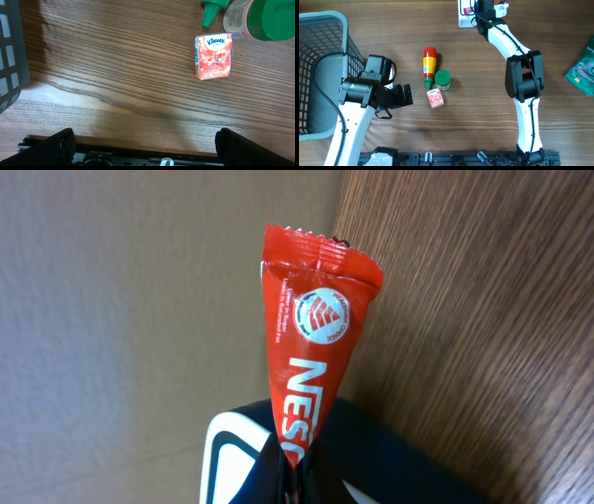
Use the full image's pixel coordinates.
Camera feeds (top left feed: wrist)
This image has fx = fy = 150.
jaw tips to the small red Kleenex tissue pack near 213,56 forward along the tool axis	16.7 centimetres.
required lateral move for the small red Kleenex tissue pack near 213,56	Right.
